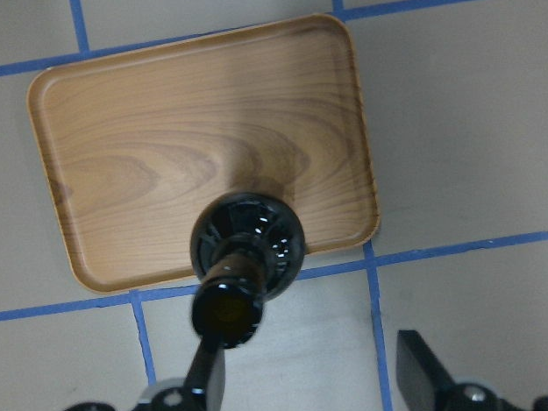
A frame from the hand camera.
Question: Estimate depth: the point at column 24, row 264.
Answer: 41.4 cm

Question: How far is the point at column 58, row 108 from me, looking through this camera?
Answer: 38.9 cm

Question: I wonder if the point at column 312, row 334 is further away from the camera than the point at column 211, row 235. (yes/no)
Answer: yes

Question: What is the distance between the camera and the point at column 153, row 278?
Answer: 41.3 cm

